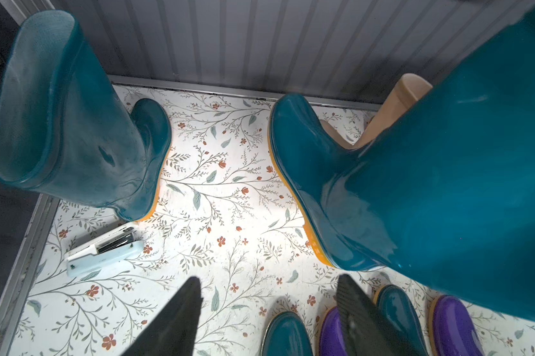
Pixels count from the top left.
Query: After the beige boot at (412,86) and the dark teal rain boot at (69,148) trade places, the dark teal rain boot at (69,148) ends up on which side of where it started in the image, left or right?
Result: right
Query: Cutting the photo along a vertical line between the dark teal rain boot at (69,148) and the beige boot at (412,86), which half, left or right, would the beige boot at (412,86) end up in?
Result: right
